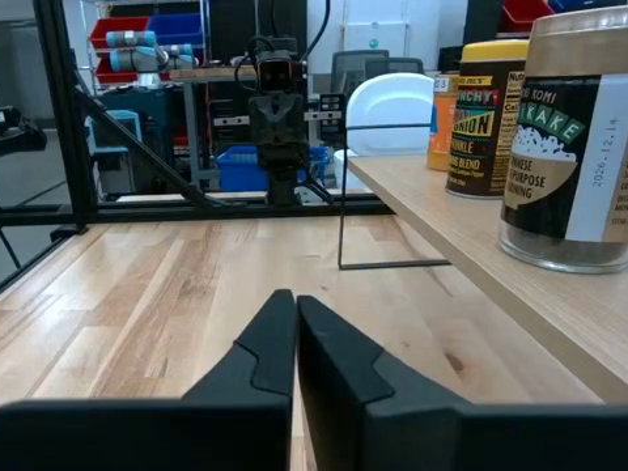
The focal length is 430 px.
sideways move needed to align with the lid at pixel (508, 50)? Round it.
right: 15 centimetres
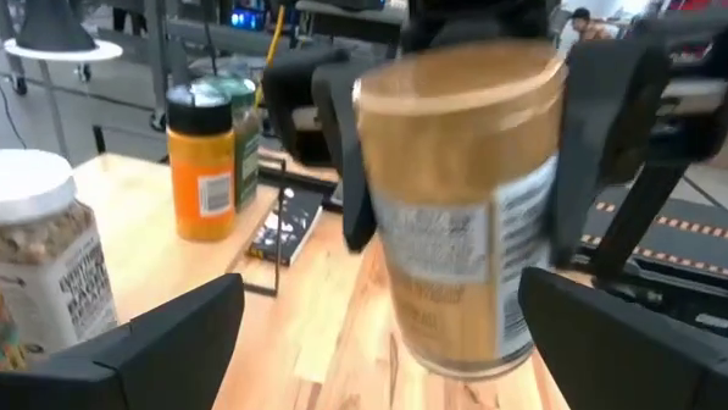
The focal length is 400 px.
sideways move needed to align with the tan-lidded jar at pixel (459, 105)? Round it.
right: 2 centimetres
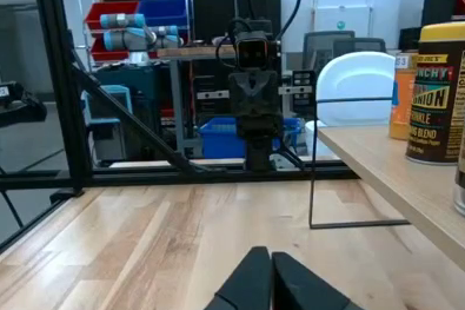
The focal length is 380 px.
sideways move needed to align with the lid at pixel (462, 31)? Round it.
right: 15 centimetres
